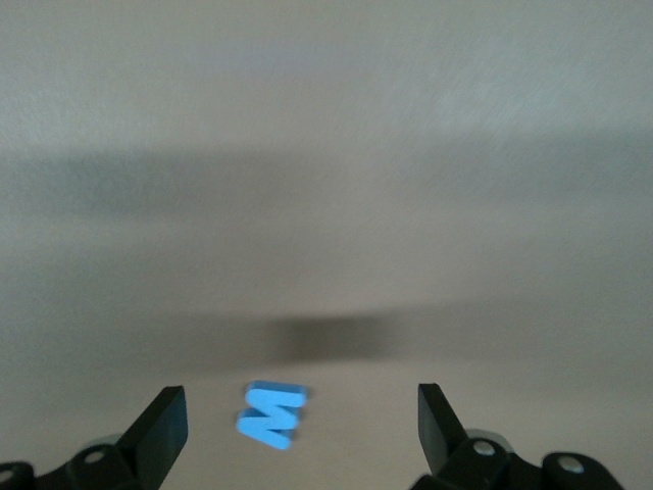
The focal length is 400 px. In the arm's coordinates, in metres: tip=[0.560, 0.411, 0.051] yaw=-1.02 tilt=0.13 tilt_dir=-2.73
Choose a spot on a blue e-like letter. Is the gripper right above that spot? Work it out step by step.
Blue e-like letter: pixel (268, 423)
Where the gripper would land: (309, 332)
Gap right in the picture ≈ -0.024 m
Gap up in the picture ≈ -0.052 m
Picture right, in the arm's axes = (cos(yaw), sin(yaw)) = (cos(-1.02), sin(-1.02)) = (0.523, -0.852)
Picture up, in the arm's axes = (-sin(yaw), cos(yaw)) = (0.852, 0.523)
Move = gap right × picture right + gap up × picture up = -0.024 × (0.523, -0.852) + (-0.052) × (0.852, 0.523) = (-0.057, -0.007) m
New position = tip + move = (0.560, 0.411) + (-0.057, -0.007) = (0.503, 0.404) m
Length of the move = √((-0.057)² + (-0.007)²) = 0.057 m
Lined up (within 0.02 m)? 0.057 ≥ 0.02, so no
